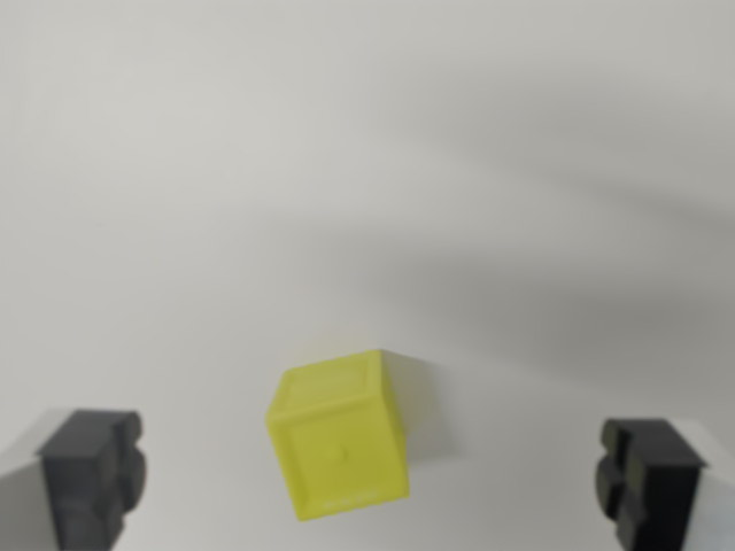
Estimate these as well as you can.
Q1. Say the depth of the yellow cube seen at [338, 442]. Answer in cm.
A1. 26.3 cm

Q2. Depth reading at the table seen at [368, 138]? Answer in cm.
A2. 28.2 cm

Q3. Is the surface at [698, 70] more distant from the camera than 10 cm? Yes or no?
A3. Yes

Q4. distance camera the surface at [257, 172]
Answer in cm.
A4. 28.7 cm

Q5. How far would I have to move to get from the yellow cube seen at [338, 442] to the table seen at [368, 138] in a straight line? Answer in cm.
A5. 14.4 cm

Q6. Distance of the surface at [450, 327] from the lens? Answer in cm.
A6. 30.3 cm

Q7. Checking: how far is the surface at [651, 22] from my camera right now? Answer in cm.
A7. 27.0 cm

